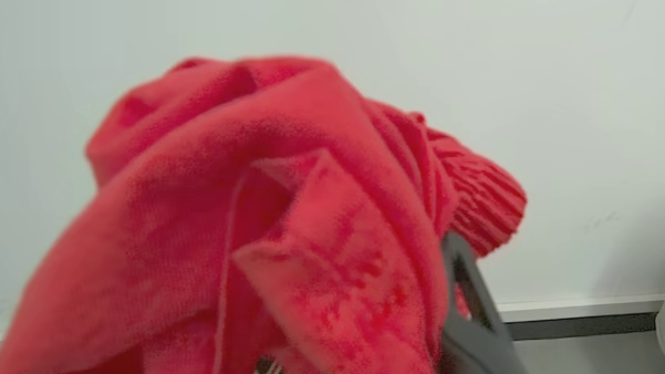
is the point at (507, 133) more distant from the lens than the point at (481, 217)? yes
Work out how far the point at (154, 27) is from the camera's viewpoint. 55.0 cm
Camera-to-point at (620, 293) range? 76.3 cm
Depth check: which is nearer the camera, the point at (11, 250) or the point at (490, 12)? the point at (490, 12)
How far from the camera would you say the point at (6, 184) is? 62.3 cm
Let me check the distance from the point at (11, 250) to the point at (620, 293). 81.1 cm
